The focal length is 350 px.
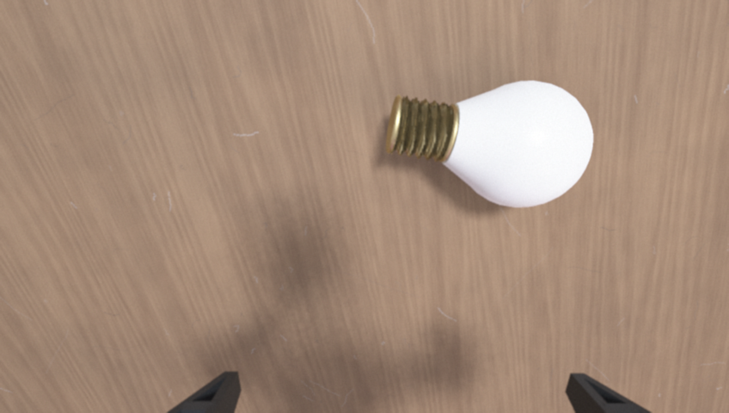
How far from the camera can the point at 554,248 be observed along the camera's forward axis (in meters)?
0.202

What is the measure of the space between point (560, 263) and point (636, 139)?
3.05 inches

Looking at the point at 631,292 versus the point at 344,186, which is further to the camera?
the point at 631,292

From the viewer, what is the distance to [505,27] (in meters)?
0.163

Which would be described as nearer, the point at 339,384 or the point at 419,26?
the point at 419,26

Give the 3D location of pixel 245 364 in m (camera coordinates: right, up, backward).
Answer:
(-0.079, -0.104, -0.228)

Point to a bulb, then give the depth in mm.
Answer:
(500,140), 133 mm

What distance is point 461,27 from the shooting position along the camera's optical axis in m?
0.162

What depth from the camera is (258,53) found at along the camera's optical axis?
0.165 meters

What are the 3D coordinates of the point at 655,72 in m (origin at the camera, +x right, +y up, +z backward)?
(0.143, 0.066, -0.170)

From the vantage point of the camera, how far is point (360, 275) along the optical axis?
20.7cm

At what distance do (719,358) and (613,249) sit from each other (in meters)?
0.123

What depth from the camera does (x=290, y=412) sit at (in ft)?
0.799

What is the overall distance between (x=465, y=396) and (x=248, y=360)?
150 mm

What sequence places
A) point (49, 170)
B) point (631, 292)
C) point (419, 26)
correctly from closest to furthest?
point (419, 26)
point (49, 170)
point (631, 292)

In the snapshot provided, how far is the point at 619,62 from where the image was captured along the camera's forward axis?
6.63 inches

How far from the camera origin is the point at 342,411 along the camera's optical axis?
0.244 meters

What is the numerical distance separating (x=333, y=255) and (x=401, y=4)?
13.3 centimetres
